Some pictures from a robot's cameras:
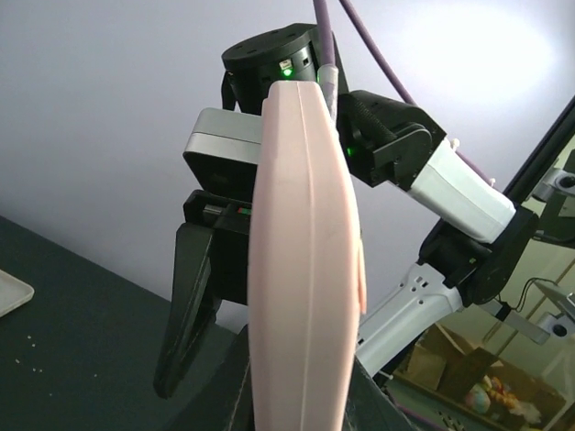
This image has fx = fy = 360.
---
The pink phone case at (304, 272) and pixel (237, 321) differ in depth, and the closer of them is the pink phone case at (304, 272).
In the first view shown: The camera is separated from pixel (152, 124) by sixty-six centimetres.
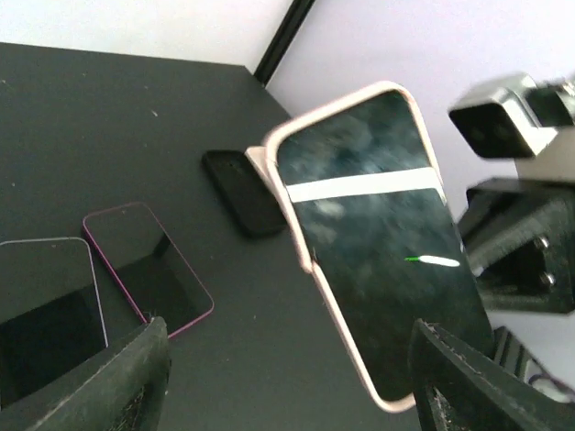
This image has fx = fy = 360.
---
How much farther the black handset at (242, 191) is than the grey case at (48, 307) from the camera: twenty-three centimetres.
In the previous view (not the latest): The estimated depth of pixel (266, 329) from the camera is five centimetres.
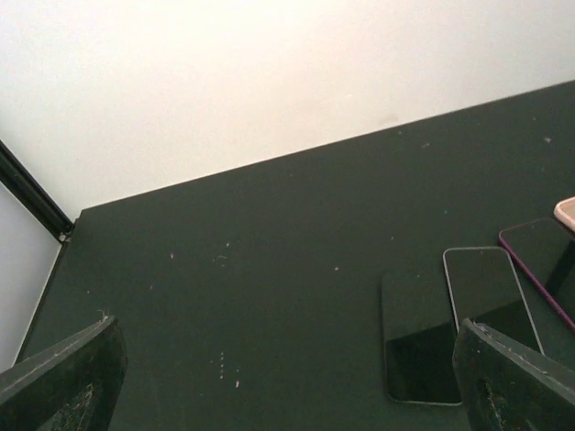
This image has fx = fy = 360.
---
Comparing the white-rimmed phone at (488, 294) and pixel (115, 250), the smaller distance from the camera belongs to the white-rimmed phone at (488, 294).
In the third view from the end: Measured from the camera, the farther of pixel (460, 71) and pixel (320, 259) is pixel (460, 71).
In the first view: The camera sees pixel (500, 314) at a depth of seventy-two centimetres.
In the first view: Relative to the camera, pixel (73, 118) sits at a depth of sixty-five centimetres.
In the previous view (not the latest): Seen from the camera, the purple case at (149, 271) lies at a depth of thirty-six centimetres.
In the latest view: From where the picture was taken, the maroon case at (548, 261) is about forty centimetres away.
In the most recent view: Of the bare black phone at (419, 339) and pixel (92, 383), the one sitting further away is the bare black phone at (419, 339).
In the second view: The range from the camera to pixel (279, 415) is thirty-four centimetres.
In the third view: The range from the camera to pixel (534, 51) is sixty centimetres.
